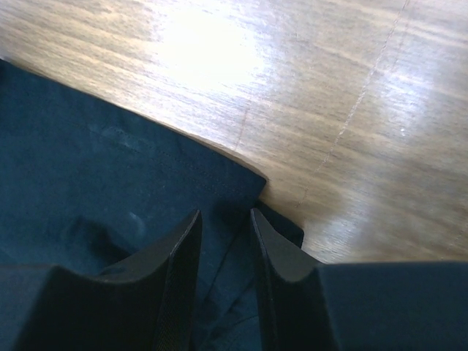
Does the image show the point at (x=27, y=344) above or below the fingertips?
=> The point at (x=27, y=344) appears below the fingertips in the image.
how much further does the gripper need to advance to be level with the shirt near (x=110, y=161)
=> 4.3 cm in the pointing direction.
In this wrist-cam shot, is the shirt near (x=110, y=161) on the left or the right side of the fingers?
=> Should be left.
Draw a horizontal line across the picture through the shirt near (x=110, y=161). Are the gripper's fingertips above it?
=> No.
